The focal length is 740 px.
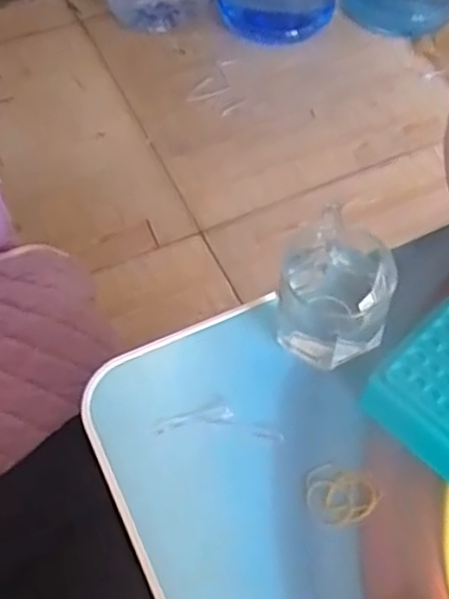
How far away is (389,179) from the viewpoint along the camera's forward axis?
1289 millimetres

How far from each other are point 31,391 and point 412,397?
30.9 centimetres

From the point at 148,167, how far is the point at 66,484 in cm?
98.1

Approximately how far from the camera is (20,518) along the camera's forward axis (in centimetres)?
48.2

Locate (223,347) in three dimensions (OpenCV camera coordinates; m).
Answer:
(-0.001, 0.035, 0.537)

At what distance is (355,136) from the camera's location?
4.582ft

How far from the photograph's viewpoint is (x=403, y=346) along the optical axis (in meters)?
0.50

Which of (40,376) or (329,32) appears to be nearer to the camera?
(40,376)

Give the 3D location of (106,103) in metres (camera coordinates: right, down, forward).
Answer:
(-0.230, -0.382, 1.433)

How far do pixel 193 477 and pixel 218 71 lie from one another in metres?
1.08

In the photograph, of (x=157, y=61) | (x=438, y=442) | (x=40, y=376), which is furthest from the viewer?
(x=157, y=61)

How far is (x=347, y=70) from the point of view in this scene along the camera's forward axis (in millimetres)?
1472

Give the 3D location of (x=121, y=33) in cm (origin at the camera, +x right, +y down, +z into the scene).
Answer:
(-21.4, -55.5, 153.1)

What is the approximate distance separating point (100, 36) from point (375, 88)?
58.7 centimetres

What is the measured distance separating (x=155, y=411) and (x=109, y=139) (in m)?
0.95

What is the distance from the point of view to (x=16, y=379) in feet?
2.00

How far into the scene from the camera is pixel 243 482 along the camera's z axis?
0.49 meters

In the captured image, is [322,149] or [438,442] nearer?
[438,442]

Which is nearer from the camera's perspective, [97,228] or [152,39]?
[97,228]

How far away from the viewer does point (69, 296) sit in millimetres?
666

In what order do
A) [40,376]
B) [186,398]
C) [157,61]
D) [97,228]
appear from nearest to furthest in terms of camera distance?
[186,398] < [40,376] < [97,228] < [157,61]

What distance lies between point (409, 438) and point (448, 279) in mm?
161

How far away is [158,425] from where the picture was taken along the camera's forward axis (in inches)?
19.91
